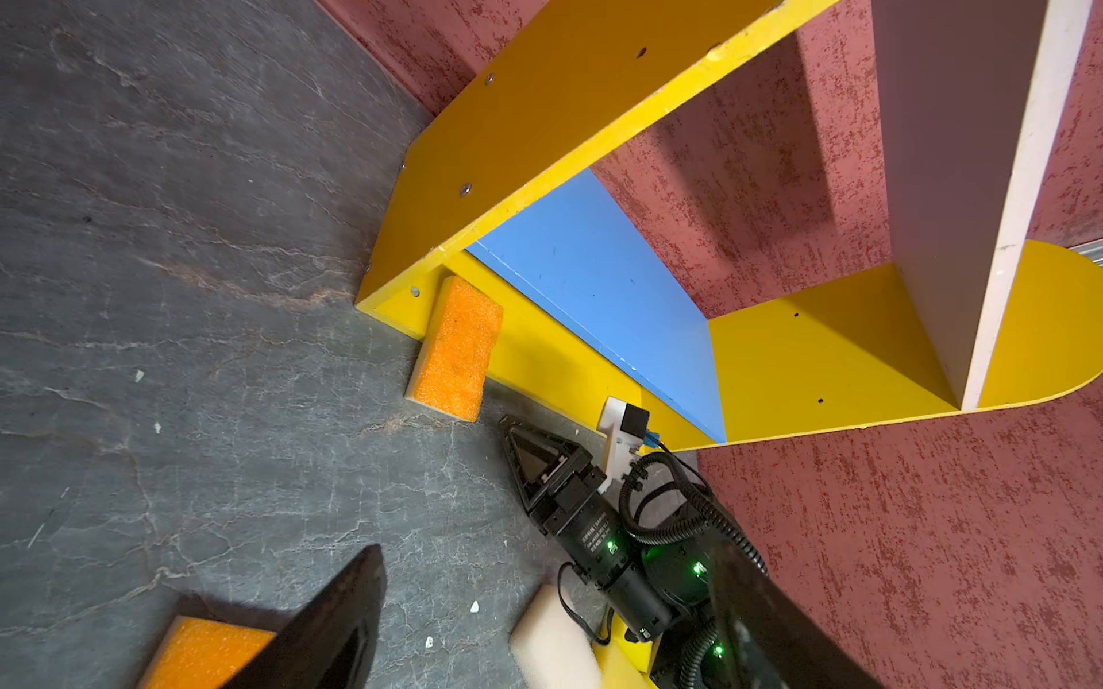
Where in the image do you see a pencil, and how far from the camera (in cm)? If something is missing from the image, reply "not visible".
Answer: not visible
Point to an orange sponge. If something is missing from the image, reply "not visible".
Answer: column 456, row 349
